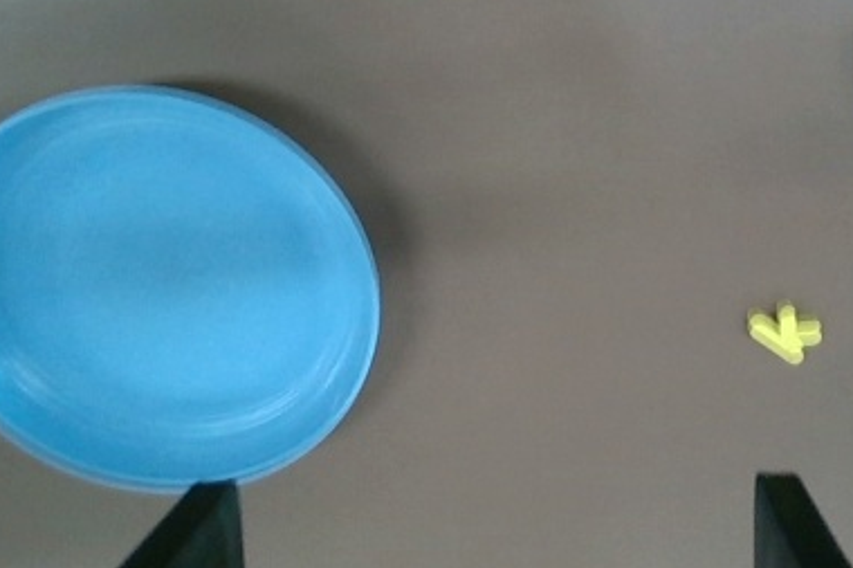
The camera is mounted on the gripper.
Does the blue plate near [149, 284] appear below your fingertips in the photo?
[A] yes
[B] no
B
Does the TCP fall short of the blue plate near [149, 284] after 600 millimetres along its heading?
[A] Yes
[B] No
B
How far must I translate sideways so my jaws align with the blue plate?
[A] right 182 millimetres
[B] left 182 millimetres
B
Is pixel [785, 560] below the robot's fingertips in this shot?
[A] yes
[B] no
A
